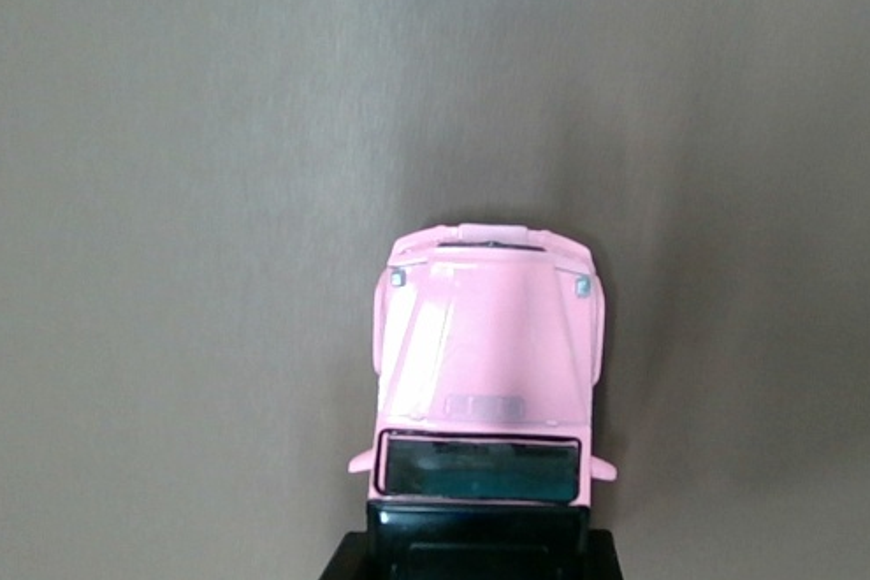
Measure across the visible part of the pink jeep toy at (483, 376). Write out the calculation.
True size: about 5.8 cm
Endpoints: (481, 501), (487, 225)
Size in the image = sqrt((487 - 481)^2 + (501 - 225)^2) = 276 px
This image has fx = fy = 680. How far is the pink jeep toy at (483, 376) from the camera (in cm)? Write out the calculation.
Depth = focal length * true size / size in the image = 680 * 5.8 / 276 = 14.3 cm
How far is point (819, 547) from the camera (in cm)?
18.7
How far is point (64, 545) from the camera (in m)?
0.186
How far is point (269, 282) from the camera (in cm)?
17.3
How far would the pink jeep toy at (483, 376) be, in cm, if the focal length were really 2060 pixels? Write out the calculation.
Depth = focal length * true size / size in the image = 2060 * 5.8 / 276 = 43.3 cm
